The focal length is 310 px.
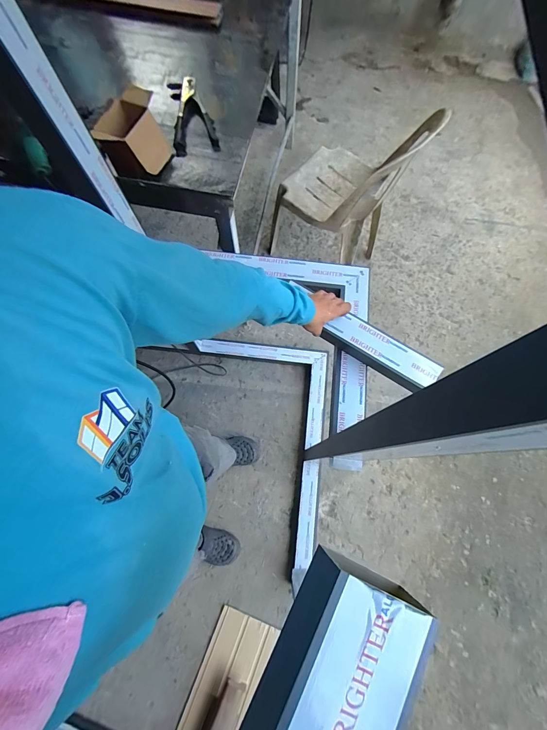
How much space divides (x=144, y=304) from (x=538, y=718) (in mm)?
1895

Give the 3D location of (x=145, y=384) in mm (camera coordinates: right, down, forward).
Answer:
(-120, 18, 293)

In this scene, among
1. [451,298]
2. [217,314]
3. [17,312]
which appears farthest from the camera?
[451,298]

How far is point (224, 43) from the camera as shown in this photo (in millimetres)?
1010

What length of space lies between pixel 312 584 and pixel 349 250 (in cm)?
135.2

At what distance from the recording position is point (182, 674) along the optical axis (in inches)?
44.16

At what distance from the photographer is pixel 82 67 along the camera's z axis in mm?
1195

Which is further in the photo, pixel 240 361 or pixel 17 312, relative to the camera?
pixel 240 361

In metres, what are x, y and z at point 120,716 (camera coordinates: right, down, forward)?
(-0.522, 1.201, 1.073)

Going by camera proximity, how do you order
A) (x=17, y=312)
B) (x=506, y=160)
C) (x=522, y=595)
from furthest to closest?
(x=506, y=160) → (x=522, y=595) → (x=17, y=312)

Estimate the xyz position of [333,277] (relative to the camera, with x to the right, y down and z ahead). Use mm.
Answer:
(157, -230, 822)

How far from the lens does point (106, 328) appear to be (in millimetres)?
231

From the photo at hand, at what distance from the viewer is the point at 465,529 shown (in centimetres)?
129.0

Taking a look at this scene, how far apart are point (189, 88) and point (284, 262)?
595 mm

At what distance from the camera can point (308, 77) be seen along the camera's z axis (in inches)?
84.91

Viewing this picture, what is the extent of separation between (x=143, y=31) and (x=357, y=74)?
1739mm

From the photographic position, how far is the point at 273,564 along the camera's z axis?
1.230m

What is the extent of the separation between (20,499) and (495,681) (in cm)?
174.4

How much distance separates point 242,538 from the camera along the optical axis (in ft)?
4.128

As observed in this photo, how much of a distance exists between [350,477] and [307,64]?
104.50 inches

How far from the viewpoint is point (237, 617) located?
1.162 m

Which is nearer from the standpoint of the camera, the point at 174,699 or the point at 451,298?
the point at 174,699

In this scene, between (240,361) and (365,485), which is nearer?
(365,485)
